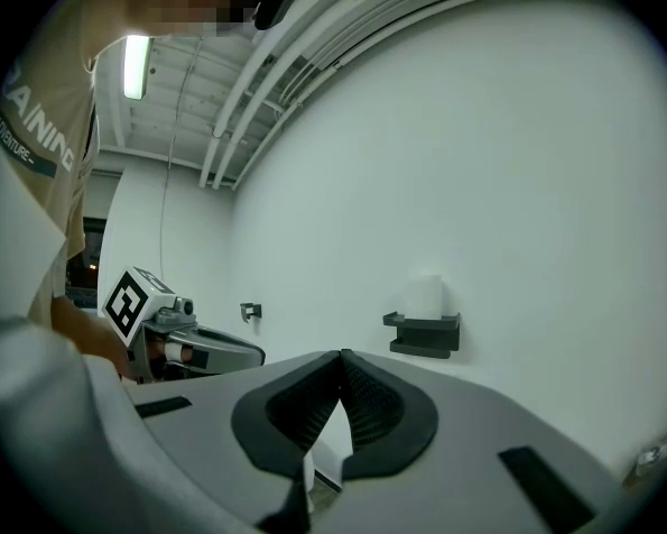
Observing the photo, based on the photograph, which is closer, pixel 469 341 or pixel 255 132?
pixel 469 341

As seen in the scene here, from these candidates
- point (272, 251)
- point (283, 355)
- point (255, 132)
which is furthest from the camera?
point (255, 132)

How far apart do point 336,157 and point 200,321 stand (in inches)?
86.44

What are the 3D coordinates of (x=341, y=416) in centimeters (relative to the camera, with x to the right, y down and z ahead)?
(2.4, 57.4, 52.7)

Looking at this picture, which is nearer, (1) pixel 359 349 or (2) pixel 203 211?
(1) pixel 359 349

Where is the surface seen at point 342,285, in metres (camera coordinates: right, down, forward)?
(0.032, 0.068, 0.613)

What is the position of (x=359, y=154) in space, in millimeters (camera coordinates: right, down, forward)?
(101, -460, 609)

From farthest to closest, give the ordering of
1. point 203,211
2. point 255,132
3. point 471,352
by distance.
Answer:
point 203,211 → point 255,132 → point 471,352

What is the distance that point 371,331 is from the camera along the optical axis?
510mm

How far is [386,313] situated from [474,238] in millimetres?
316

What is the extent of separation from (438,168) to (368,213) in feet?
0.865

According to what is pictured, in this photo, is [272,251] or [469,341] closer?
[469,341]

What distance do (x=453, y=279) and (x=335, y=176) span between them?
0.617 meters

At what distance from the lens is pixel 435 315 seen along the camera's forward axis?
12.77 inches

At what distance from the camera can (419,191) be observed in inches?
17.08

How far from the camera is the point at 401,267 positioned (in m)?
0.462

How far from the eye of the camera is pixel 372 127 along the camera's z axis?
0.568 metres

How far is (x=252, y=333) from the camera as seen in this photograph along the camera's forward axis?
1.209 metres

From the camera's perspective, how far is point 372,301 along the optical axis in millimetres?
519

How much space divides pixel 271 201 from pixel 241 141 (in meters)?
0.916

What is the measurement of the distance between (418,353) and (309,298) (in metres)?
0.506

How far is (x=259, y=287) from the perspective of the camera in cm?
114.9

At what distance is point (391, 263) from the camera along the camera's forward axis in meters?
0.485
